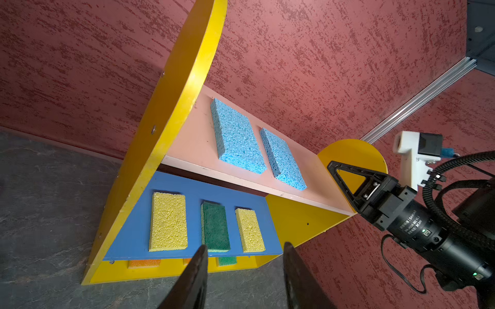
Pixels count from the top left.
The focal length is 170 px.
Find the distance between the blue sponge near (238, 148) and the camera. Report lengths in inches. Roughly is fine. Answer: 9 inches
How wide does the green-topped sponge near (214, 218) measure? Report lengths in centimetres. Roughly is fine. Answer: 7 centimetres
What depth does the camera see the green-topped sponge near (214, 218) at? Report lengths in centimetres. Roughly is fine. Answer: 47 centimetres
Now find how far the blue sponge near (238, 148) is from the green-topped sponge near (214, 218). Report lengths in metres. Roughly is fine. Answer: 0.29 metres
